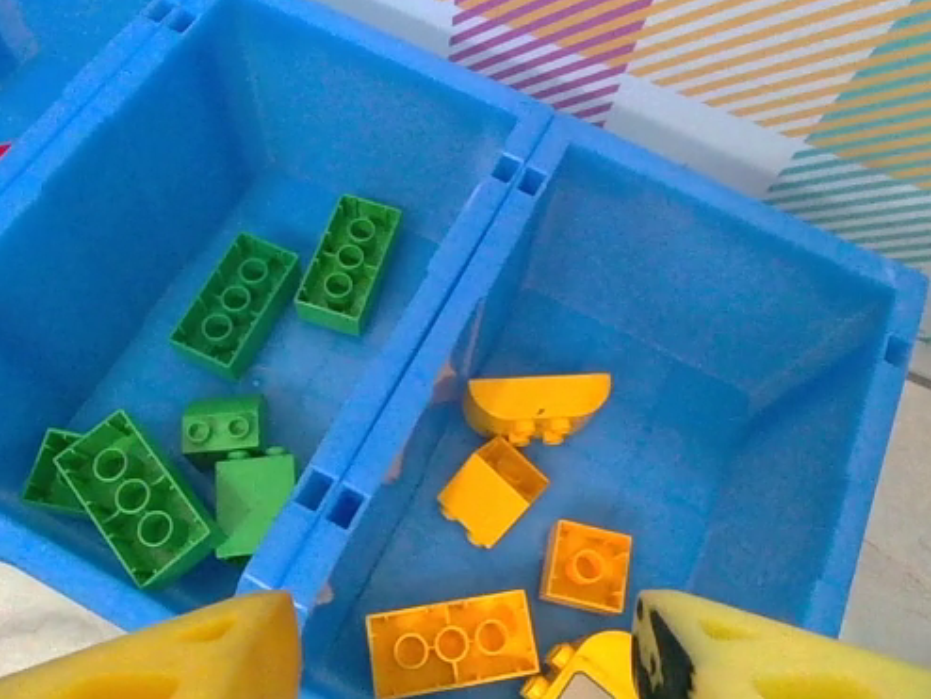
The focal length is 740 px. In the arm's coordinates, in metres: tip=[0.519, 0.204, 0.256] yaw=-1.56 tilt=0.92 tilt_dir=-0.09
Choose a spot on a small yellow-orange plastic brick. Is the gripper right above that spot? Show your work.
Small yellow-orange plastic brick: pixel (466, 641)
Going straight down, the gripper lands at: (398, 686)
Error right in the picture ≈ 0.025 m
Error up in the picture ≈ 0.016 m
Picture right, in the arm's axes = (cos(yaw), sin(yaw)) = (cos(-1.56), sin(-1.56)) = (0.011, -1.000)
Picture up, in the arm's axes = (-sin(yaw), cos(yaw)) = (1.000, 0.011)
Move = error right × picture right + error up × picture up = 0.025 × (0.011, -1.000) + 0.016 × (1.000, 0.011) = (0.016, -0.025) m
New position = tip + move = (0.519, 0.204) + (0.016, -0.025) = (0.535, 0.179) m
Length of the move = √(0.016² + (-0.025)²) = 0.030 m
Lined up (within 0.02 m)? 0.030 ≥ 0.02, so no
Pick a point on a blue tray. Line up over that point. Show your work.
Blue tray: pixel (751, 334)
Going straight down, the gripper lands at: (398, 686)
Error right in the picture ≈ 0.149 m
Error up in the picture ≈ 0.139 m
Picture right, in the arm's axes = (cos(yaw), sin(yaw)) = (cos(-1.56), sin(-1.56)) = (0.011, -1.000)
Picture up, in the arm's axes = (-sin(yaw), cos(yaw)) = (1.000, 0.011)
Move = error right × picture right + error up × picture up = 0.149 × (0.011, -1.000) + 0.139 × (1.000, 0.011) = (0.141, -0.147) m
New position = tip + move = (0.519, 0.204) + (0.141, -0.147) = (0.660, 0.057) m
Length of the move = √(0.141² + (-0.147)²) = 0.204 m
Lined up already (within 0.02 m)? 0.204 ≥ 0.02, so no
